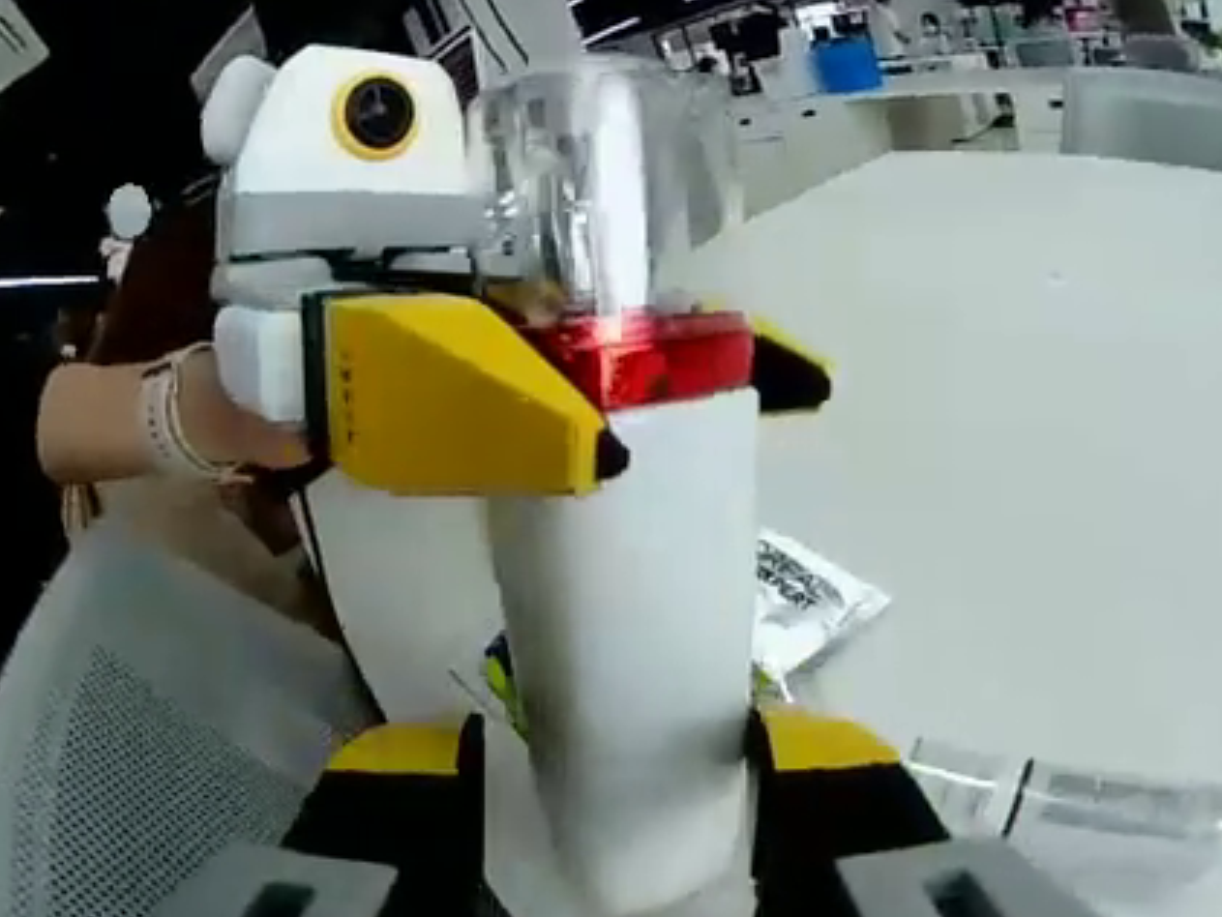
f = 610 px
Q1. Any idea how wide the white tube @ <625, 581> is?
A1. 4.0 cm

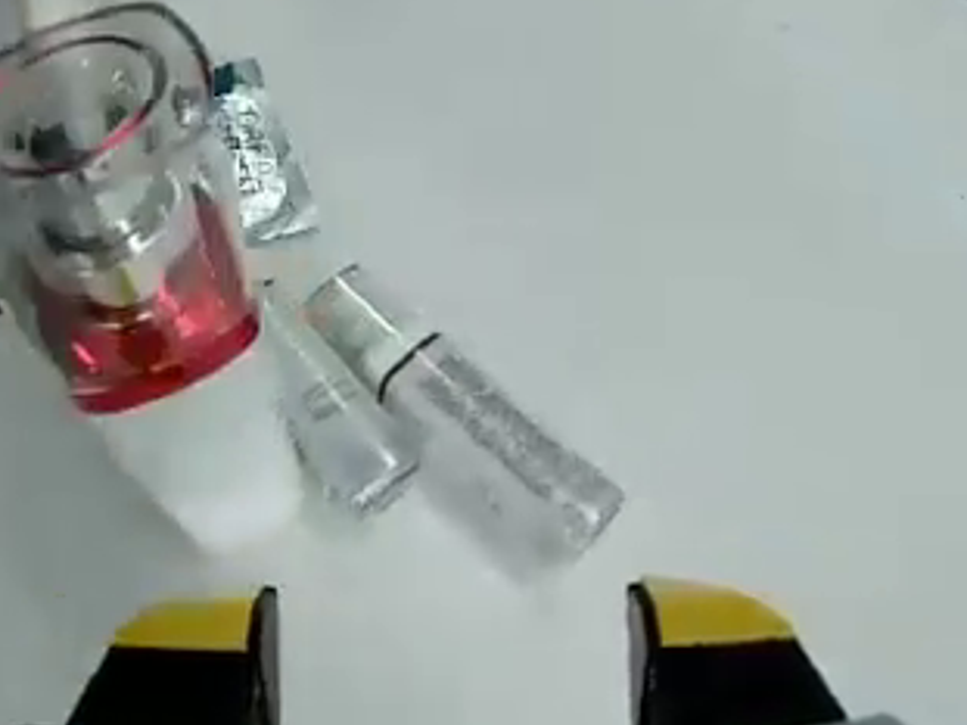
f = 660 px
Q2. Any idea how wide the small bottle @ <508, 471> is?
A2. 3.1 cm

